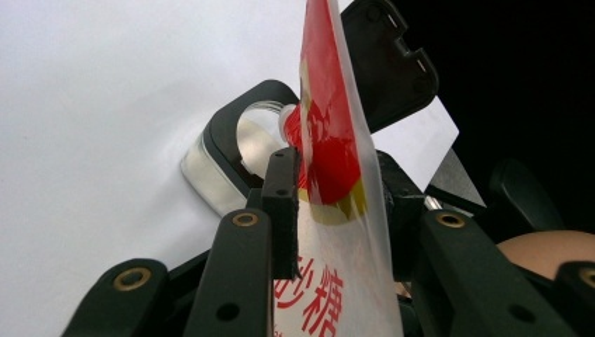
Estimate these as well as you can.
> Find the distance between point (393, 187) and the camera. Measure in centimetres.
Maybe 8.2 centimetres.
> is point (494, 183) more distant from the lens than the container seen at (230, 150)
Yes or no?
Yes.
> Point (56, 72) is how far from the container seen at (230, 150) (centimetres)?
I'd say 14.6 centimetres.
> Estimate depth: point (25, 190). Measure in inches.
I'd say 7.4 inches.
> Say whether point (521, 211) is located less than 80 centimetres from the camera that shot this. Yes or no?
Yes.
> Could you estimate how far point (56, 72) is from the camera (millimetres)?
212 millimetres, roughly.
